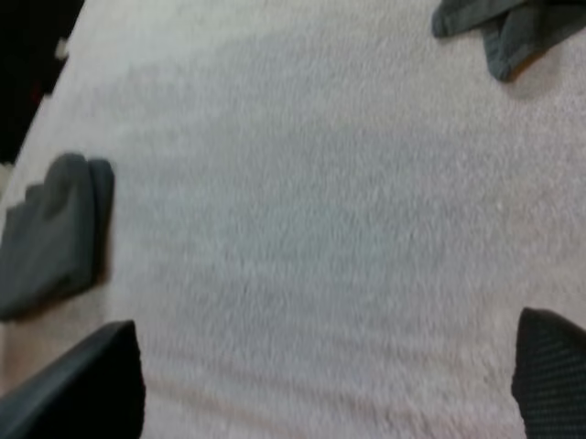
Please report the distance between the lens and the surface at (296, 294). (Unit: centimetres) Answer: 45.1 centimetres
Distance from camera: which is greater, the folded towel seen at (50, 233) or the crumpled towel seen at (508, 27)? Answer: the folded towel
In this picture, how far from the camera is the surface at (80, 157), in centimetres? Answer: 60.3 centimetres
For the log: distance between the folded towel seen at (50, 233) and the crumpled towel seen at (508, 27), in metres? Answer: 0.456 metres
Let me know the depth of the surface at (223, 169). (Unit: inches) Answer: 21.9 inches
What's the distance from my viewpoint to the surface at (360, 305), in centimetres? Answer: 41.6 centimetres
